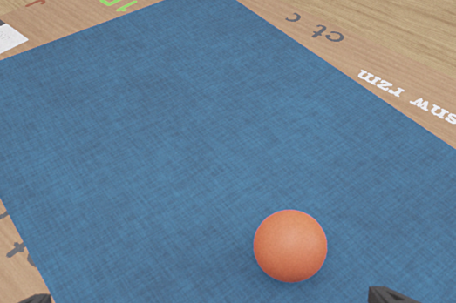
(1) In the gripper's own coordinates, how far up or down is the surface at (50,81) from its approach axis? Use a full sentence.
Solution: To line the gripper up with the surface at (50,81) in its own frame, it must move 2.1 inches up.
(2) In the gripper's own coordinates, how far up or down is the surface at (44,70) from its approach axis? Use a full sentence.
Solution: To line the gripper up with the surface at (44,70) in its own frame, it must move 2.4 inches up.
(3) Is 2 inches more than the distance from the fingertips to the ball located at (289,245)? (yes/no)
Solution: no
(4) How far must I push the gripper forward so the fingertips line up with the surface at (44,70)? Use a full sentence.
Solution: Projected onto the approach axis, the distance from the fingertips to the surface at (44,70) comes to 11.6 inches.
